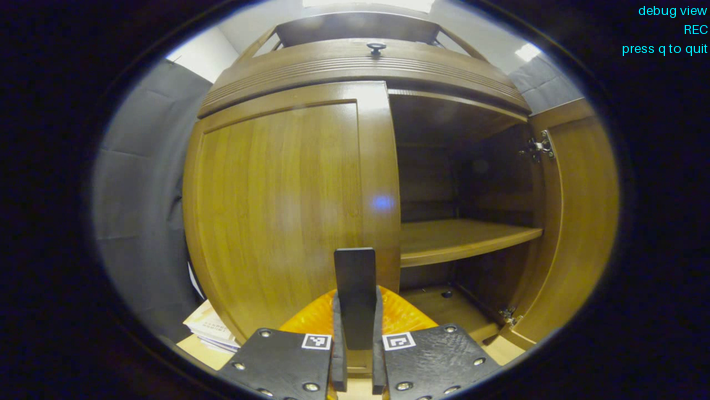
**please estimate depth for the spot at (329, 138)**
0.138 m

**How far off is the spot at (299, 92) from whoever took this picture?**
0.137 m

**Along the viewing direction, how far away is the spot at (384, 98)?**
0.133 m

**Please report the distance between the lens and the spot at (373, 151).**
0.136 m

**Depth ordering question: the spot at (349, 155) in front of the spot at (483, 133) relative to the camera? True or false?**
true

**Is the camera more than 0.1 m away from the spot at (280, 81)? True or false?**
true

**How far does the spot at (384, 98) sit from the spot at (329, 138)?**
0.066 m

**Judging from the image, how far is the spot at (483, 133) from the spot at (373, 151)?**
0.269 m

